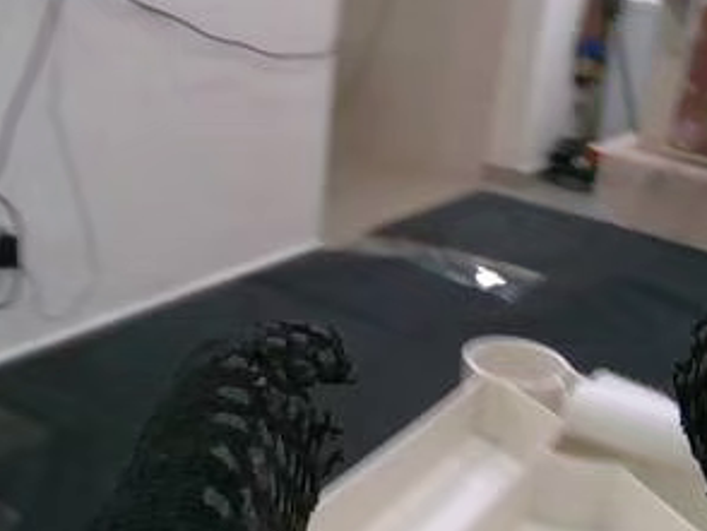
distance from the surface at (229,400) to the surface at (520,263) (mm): 671
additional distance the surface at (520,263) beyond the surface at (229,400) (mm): 657
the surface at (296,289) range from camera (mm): 646
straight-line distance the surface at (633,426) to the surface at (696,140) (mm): 805
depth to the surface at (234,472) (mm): 73
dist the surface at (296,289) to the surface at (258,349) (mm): 558
